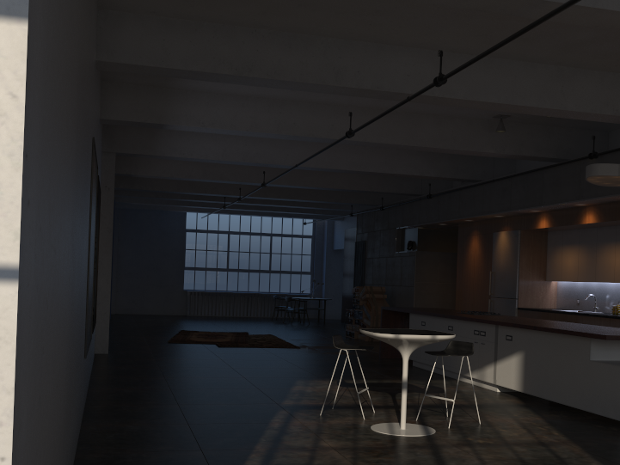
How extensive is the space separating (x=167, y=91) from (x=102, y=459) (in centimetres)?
614

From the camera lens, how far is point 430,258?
56.4 feet

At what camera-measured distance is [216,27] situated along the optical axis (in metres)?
7.85

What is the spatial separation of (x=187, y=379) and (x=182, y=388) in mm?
798

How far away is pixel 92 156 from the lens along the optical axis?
7316 mm

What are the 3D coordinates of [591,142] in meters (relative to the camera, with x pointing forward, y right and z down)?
(12.26, 4.50, -1.44)

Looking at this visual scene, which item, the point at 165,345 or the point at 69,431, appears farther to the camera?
the point at 165,345

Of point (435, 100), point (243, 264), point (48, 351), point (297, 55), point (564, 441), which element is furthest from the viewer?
point (243, 264)

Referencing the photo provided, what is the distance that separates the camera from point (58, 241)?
10.4 ft

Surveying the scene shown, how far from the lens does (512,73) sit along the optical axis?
868 centimetres

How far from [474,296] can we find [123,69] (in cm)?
957

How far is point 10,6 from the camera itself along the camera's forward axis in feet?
6.08

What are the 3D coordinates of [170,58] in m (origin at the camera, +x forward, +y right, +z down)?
(7.72, -1.39, -1.72)

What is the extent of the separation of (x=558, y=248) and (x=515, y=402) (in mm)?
5023

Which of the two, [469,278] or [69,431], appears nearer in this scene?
[69,431]

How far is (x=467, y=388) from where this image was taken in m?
10.3

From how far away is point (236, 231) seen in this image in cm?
2698

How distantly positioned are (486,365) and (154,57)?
5.91 m

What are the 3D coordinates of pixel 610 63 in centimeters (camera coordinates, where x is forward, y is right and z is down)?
(866, 338, -190)

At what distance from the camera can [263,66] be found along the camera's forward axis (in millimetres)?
7954

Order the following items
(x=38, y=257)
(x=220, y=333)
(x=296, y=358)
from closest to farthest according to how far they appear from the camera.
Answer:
1. (x=38, y=257)
2. (x=296, y=358)
3. (x=220, y=333)

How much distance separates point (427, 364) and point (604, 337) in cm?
474

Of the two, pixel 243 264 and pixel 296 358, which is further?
pixel 243 264
